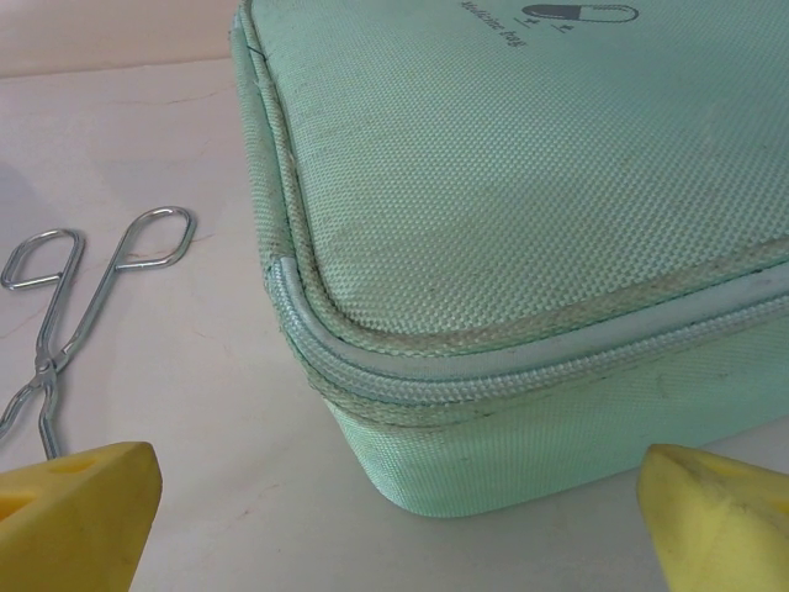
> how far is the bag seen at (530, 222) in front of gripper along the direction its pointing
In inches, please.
1.2 inches.
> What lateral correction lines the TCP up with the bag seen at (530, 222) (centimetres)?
Right 2.8 centimetres.
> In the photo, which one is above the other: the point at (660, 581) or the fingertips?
The fingertips.
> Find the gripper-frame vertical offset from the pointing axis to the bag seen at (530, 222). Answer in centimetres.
Up 4.0 centimetres.
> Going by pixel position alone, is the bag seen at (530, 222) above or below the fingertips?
Above.
